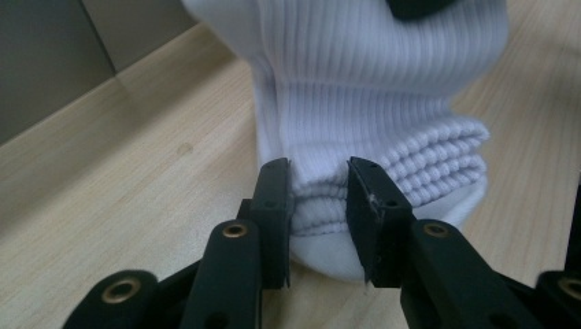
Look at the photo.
Going straight from the spot at [462, 34] to the sock at [370, 88] covers 28 millimeters.
Straight-line distance, the spot at [173, 150] to the spot at [351, 247]: 81 millimeters.
The sock at [370, 88] lies at roughly 92 millimeters from the camera.
The direct distance between the spot at [148, 59] and the spot at [237, 137] works out to 62 millimeters.
